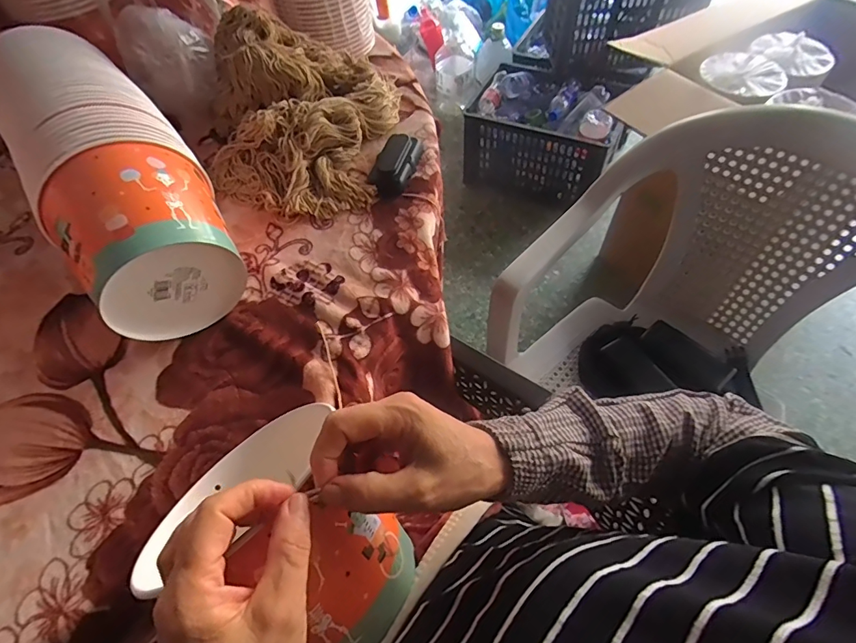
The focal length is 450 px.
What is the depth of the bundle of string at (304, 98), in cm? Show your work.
Edge pixels: (279, 20), (279, 214)
Physical size ≈ 26.0 cm
Size in the image = 214 - 20 = 194 px
Depth = focal length · physical size / size in the image = 450 · 26.0 / 194 = 60.3 cm
